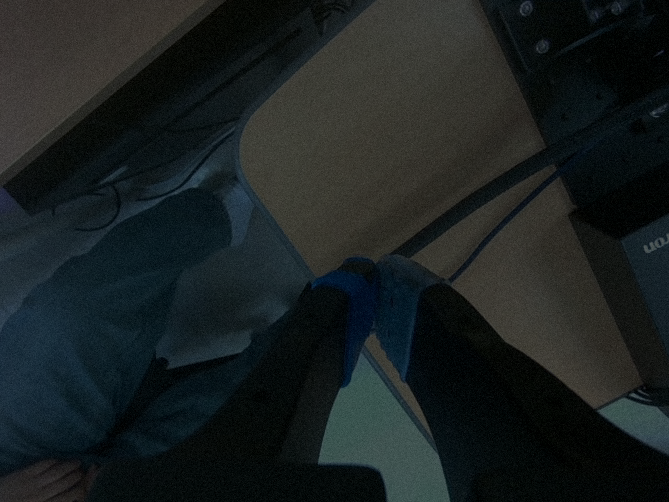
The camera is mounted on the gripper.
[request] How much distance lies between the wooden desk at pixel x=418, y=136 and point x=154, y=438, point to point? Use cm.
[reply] 66.3
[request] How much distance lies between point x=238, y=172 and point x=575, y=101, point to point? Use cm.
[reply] 29.1
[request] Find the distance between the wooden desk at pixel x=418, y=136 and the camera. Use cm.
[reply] 35.3
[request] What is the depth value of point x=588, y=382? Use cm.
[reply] 43.8
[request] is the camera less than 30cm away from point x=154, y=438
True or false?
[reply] False
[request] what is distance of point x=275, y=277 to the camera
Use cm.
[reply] 121.7
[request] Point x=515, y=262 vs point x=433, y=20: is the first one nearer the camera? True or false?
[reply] False
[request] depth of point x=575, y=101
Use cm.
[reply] 33.6
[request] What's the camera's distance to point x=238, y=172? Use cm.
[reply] 36.6
